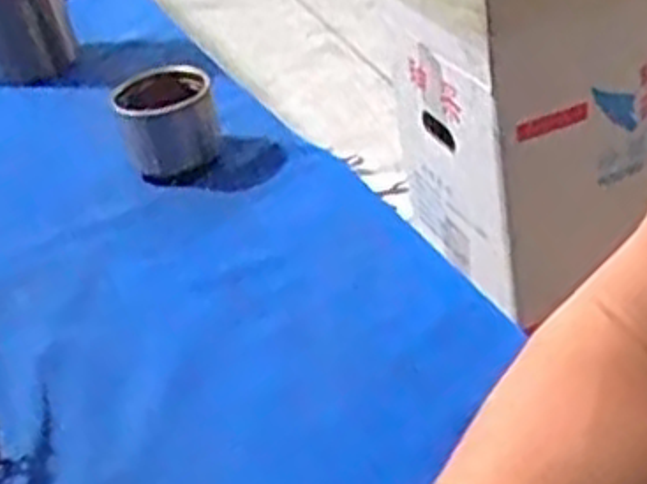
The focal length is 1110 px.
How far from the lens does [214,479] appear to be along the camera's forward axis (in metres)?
0.497

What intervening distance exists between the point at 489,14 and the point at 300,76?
1197 mm

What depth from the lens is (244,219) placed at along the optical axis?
2.095ft

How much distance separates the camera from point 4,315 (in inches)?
23.33

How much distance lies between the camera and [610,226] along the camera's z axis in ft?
4.103

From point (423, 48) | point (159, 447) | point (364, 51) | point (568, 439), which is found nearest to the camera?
point (568, 439)

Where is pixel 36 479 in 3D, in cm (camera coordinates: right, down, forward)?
(-12.9, 10.7, 49.5)

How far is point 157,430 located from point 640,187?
854 millimetres

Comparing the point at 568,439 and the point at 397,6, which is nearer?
the point at 568,439

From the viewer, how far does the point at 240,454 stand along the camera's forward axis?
0.508m

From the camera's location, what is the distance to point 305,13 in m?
2.556

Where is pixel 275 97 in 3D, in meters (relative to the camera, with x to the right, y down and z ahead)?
(-0.094, -0.286, 2.184)

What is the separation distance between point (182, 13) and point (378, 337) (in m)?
2.010

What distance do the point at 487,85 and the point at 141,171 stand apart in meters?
0.552

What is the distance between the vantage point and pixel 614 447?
0.384 m

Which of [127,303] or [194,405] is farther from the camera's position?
[127,303]

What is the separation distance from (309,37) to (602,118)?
1.339 m

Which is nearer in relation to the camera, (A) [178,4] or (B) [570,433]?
(B) [570,433]

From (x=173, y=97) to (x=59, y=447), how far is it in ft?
0.814

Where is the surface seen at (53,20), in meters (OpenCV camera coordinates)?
(-0.210, -0.173, 0.858)

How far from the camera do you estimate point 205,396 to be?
0.538 meters

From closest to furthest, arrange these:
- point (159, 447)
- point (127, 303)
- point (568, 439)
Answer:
point (568, 439) → point (159, 447) → point (127, 303)

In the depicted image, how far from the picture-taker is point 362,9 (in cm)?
258.4
